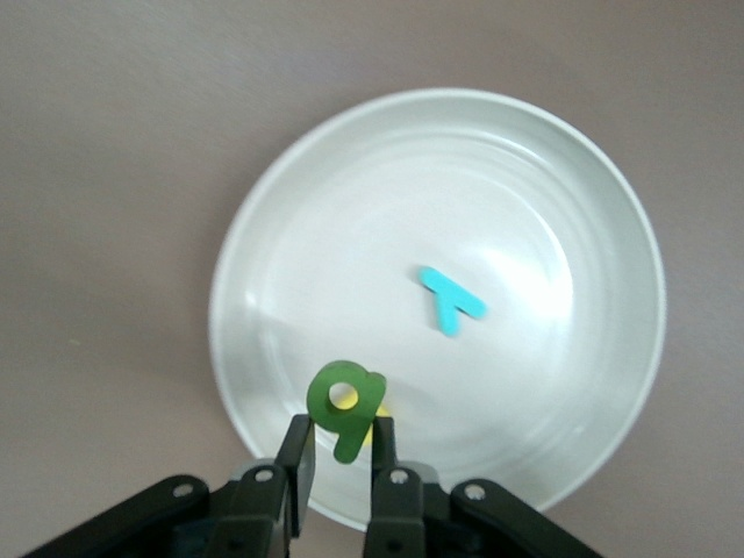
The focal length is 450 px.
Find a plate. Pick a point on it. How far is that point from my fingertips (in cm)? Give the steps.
Where the fingertips would meet: pixel (345, 444), depth ≈ 16.4 cm
Plate: pixel (465, 174), depth ≈ 20.3 cm
Ahead = object depth - fingertip depth = 20.3 - 16.4 = 3.9 cm
Right of the fingertips ≈ 5.2 cm
Down from the fingertips ≈ -10.8 cm
Distance = √(ahead² + right² + down²) = √(3.9² + 5.2² + (-10.8)²) = 12.6 cm
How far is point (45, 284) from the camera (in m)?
0.201
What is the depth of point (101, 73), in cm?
19.1
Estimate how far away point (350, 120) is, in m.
0.176
